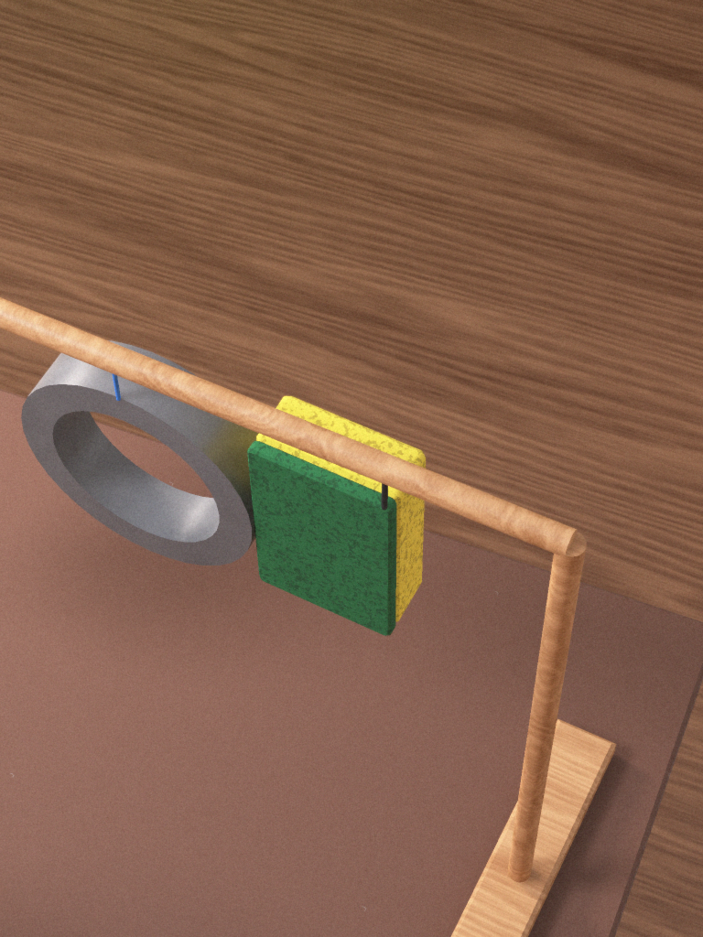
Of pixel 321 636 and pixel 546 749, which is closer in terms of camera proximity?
pixel 546 749

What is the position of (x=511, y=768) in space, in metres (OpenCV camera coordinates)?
(0.076, 0.142, 0.945)

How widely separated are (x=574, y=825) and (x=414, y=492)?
11.39 inches

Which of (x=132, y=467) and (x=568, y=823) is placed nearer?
(x=132, y=467)

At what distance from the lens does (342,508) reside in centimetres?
72.5

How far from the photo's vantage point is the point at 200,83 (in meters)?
2.329

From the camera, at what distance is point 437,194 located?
7.309ft

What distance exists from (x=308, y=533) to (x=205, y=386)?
0.258 ft

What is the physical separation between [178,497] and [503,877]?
236 millimetres

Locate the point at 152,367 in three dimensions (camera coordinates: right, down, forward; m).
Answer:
(-0.071, -0.036, 0.711)

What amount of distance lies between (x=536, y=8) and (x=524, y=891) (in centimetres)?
168.1

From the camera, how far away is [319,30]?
237.8 cm

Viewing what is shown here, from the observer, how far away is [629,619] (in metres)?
0.990

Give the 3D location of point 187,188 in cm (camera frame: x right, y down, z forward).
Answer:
(-18.5, -31.5, 223.6)

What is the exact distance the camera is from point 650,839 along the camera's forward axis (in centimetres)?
178.6

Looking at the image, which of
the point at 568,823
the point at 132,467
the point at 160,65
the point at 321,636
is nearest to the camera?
the point at 132,467

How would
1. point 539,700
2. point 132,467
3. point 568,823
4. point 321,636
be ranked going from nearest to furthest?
1. point 539,700
2. point 132,467
3. point 568,823
4. point 321,636

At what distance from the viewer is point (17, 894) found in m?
0.910

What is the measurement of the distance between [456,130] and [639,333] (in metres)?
0.351

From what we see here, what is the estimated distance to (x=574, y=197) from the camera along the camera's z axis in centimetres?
222.4

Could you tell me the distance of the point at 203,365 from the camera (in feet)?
6.867

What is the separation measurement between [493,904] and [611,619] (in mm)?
168
